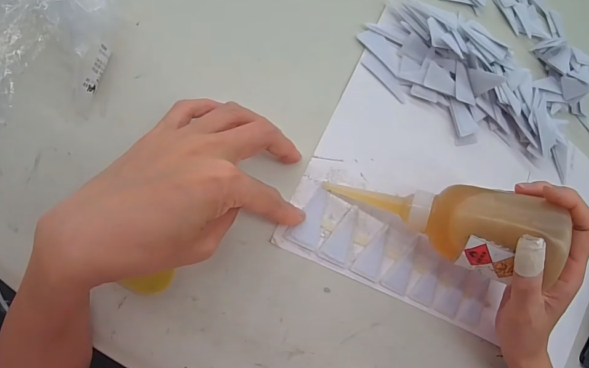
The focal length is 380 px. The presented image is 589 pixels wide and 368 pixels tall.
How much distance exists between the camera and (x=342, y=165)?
0.291 meters

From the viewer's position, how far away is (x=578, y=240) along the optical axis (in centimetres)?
20.4

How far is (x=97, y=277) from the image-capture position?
17.4cm

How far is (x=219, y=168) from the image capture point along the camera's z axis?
7.74 inches

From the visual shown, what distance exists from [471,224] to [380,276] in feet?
0.298

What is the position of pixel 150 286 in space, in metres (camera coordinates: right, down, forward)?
(-0.105, 0.075, 0.255)

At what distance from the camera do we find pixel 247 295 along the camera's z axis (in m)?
0.270

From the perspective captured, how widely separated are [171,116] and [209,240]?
8.6cm

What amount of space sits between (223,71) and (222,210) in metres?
0.134

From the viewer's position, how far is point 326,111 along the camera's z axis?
0.965 ft

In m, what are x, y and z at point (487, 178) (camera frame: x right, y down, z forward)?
(0.179, -0.006, 0.317)

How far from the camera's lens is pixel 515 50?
336mm

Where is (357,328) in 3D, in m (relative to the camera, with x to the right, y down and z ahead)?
(0.051, 0.114, 0.281)

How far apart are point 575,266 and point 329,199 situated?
0.637 ft

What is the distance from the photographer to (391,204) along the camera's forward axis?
26.3 centimetres

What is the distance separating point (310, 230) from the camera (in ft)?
0.922
